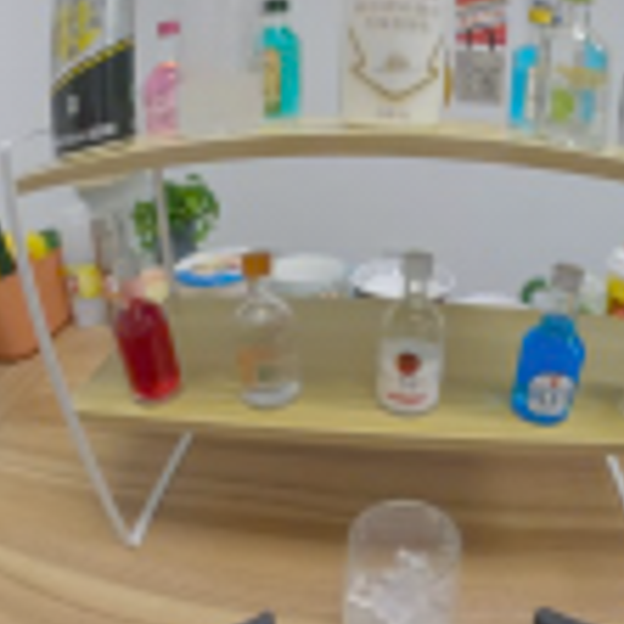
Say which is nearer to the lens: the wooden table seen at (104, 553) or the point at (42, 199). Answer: the wooden table seen at (104, 553)
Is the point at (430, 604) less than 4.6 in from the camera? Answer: No
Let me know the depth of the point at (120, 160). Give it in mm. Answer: I'd estimate 237 mm.
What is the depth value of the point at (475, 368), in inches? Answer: Somewhere near 13.4 in.
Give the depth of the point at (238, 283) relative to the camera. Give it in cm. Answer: It's 68.7 cm away.
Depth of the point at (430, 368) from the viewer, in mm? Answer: Roughly 278 mm.
